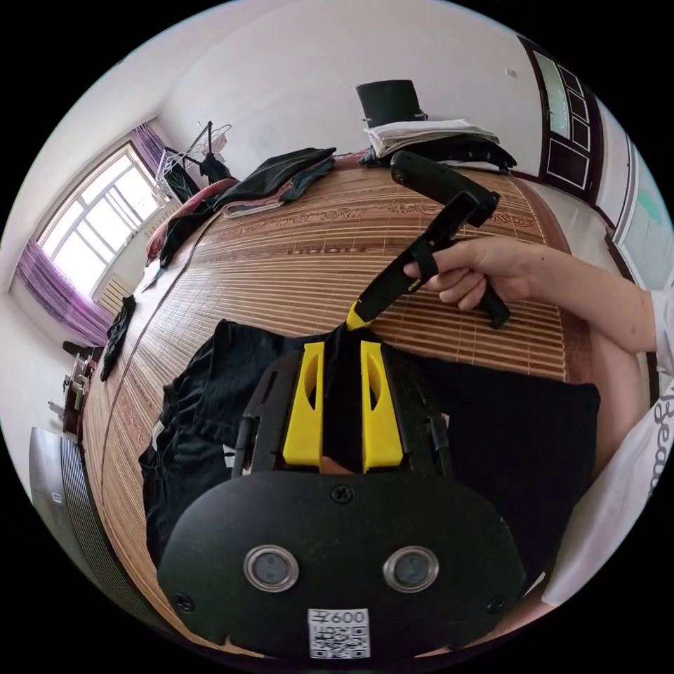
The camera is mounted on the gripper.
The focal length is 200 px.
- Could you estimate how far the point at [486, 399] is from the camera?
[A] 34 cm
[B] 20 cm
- B
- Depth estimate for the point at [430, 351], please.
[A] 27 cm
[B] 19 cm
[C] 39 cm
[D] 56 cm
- A
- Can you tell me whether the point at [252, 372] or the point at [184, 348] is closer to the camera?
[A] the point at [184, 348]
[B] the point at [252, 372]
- B
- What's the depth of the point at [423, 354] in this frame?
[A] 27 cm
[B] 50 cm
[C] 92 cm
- A
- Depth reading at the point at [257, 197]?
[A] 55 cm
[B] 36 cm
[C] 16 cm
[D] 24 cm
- A
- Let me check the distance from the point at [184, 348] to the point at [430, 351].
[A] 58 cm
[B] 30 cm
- A
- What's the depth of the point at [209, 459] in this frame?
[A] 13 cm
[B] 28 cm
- B
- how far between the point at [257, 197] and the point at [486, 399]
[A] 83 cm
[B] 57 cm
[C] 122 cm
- A
